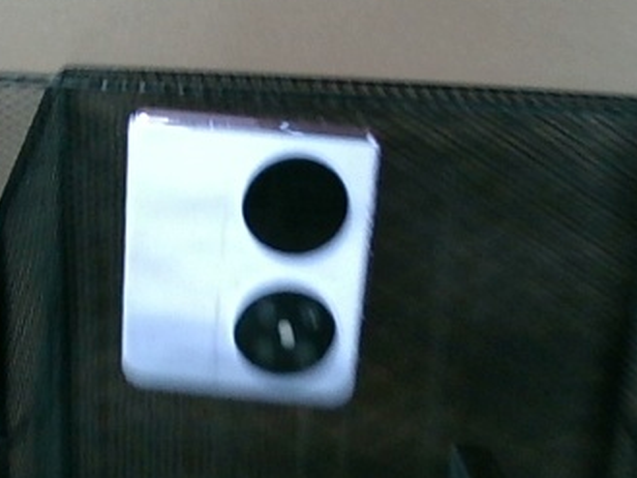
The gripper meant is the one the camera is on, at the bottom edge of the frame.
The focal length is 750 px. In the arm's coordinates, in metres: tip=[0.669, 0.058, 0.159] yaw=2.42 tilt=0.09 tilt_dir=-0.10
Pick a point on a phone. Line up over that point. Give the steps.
Phone: at (254, 283)
Where the gripper would land: (266, 340)
Error right in the image: about -0.004 m
Error up in the image: about 0.019 m
Image right, in the arm's axes = (cos(yaw), sin(yaw)) = (cos(2.42), sin(2.42)) = (-0.751, 0.661)
Image up, in the arm's axes = (-sin(yaw), cos(yaw)) = (-0.661, -0.751)
Move = error right * image right + error up * image up = -0.004 * (-0.751, 0.661) + 0.019 * (-0.661, -0.751) = (-0.010, -0.017) m
Goal = tip + move = (0.669, 0.058) + (-0.010, -0.017) = (0.659, 0.041) m
Distance to move = sqrt((-0.010)^2 + (-0.017)^2) = 0.01972 m
Lined up already (within 0.02 m)? 0.01972 < 0.02, so yes
